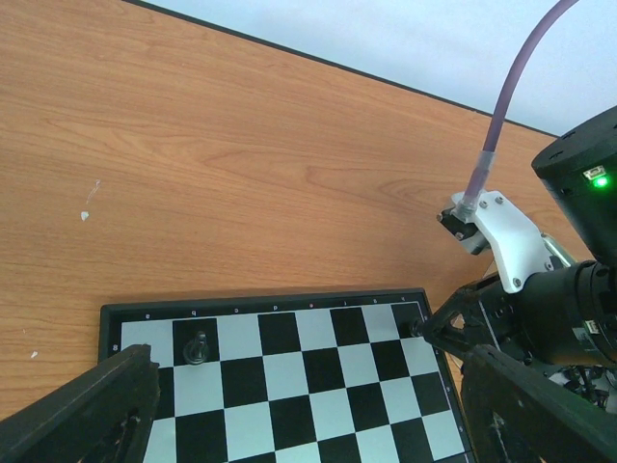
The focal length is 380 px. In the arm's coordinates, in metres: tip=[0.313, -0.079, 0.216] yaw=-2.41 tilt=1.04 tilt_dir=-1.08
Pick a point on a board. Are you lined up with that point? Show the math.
Board: pixel (311, 378)
Going straight down, the gripper lands at: (202, 429)
Gap right in the picture ≈ 0.077 m
Gap up in the picture ≈ 0.038 m
Picture right, in the arm's axes = (cos(yaw), sin(yaw)) = (cos(-2.41), sin(-2.41)) = (-0.744, -0.668)
Picture up, in the arm's axes = (-sin(yaw), cos(yaw)) = (0.668, -0.744)
Move = gap right × picture right + gap up × picture up = 0.077 × (-0.744, -0.668) + 0.038 × (0.668, -0.744) = (-0.032, -0.080) m
New position = tip + move = (0.313, -0.079) + (-0.032, -0.080) = (0.281, -0.159) m
Distance to move = √((-0.032)² + (-0.080)²) = 0.086 m
Lined up (within 0.02 m)? 0.086 ≥ 0.02, so no
